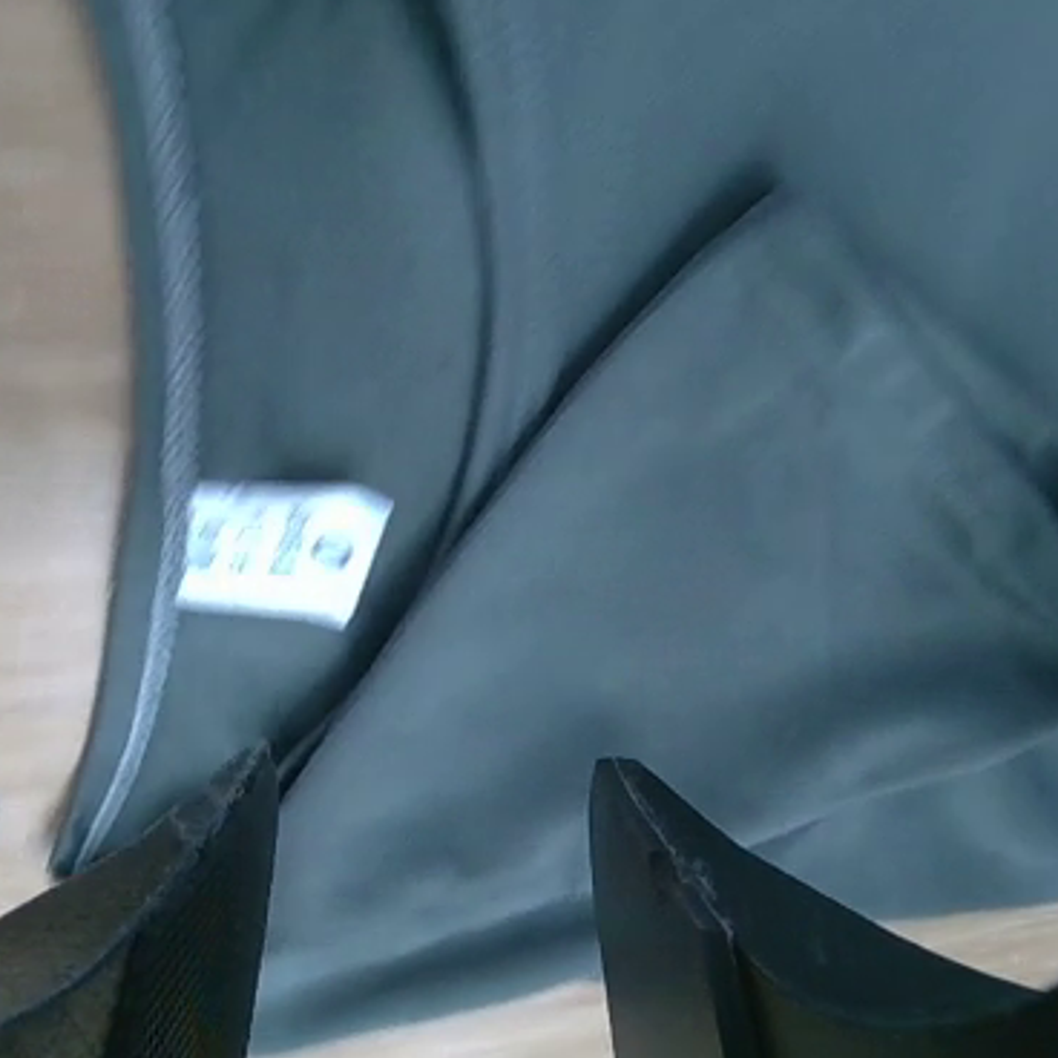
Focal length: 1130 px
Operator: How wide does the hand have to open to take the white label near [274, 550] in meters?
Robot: ~0.029m
